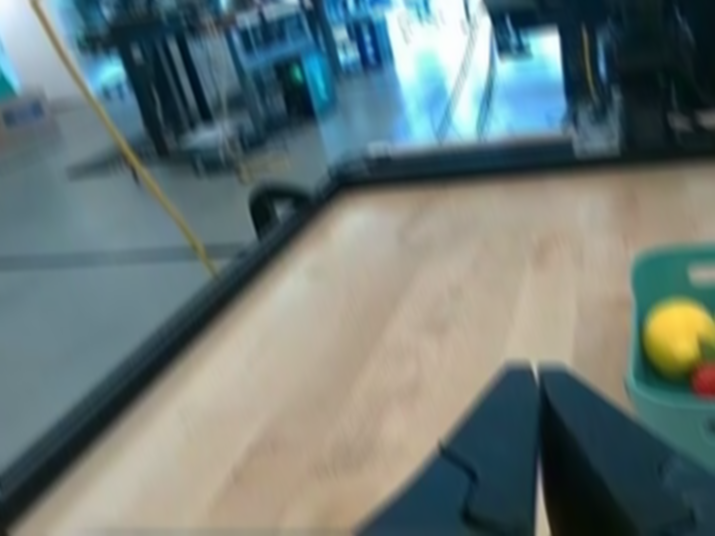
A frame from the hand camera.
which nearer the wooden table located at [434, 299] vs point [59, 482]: Point [59, 482]
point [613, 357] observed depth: 399 mm
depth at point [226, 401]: 467 mm
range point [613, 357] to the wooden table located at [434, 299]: 162 mm
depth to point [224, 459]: 410 mm
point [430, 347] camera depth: 465 mm
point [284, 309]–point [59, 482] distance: 204 mm
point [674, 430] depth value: 279 mm
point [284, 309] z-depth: 571 mm
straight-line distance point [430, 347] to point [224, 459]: 150 mm
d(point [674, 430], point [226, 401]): 293 mm
